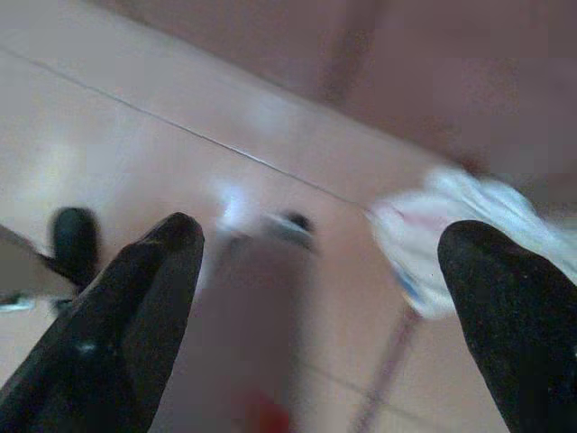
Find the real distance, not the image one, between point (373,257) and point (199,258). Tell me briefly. Roughly 55.7 centimetres in a straight line.
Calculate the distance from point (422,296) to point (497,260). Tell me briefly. roughly 56.7 centimetres
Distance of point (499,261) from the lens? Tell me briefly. Roughly 7.4 centimetres from the viewpoint.
